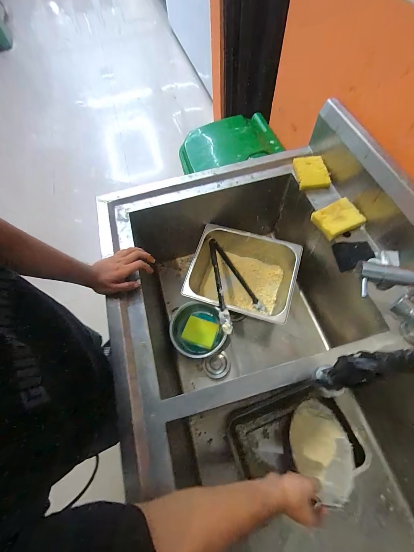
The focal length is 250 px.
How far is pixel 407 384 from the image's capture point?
2.139ft

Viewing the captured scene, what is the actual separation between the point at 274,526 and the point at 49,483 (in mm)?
626

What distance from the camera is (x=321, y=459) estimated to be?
0.61 m

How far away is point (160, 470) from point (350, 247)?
636 mm

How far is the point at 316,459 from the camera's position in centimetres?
61.0

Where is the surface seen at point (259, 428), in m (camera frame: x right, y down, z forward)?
(0.154, 0.443, 0.723)

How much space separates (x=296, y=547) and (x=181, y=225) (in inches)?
36.66

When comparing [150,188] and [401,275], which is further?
[150,188]

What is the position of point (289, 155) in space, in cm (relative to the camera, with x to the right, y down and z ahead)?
(26.1, -38.2, 78.5)

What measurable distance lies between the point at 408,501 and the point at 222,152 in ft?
4.08

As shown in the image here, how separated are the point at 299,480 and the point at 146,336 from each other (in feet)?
1.31

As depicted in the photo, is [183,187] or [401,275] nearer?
[401,275]

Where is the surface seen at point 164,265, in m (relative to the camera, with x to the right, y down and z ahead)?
(-0.172, -0.041, 0.997)

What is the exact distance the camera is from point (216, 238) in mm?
895

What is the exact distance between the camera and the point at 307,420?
639 mm

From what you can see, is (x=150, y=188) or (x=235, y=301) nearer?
(x=150, y=188)

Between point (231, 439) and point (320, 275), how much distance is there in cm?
58.0

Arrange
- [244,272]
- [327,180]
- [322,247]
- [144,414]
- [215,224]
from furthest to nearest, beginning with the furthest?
[244,272] > [215,224] > [322,247] > [327,180] > [144,414]

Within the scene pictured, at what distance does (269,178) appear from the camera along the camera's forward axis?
0.76 metres

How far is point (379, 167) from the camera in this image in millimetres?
564

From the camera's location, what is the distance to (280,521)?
655mm

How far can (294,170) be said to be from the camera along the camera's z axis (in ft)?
2.46

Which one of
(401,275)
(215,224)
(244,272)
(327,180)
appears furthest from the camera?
(244,272)
